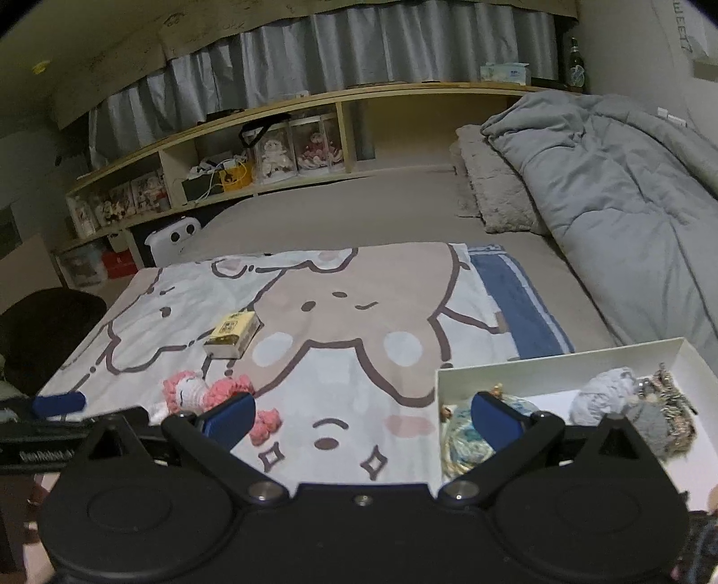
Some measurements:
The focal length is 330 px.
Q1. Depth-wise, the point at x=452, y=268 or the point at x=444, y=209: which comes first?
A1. The point at x=452, y=268.

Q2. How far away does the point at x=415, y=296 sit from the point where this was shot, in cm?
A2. 46.4 centimetres.

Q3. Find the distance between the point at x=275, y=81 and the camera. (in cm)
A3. 107.9 centimetres.

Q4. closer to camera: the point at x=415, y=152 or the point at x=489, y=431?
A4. The point at x=489, y=431.

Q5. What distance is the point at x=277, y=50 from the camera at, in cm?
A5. 99.7 centimetres.

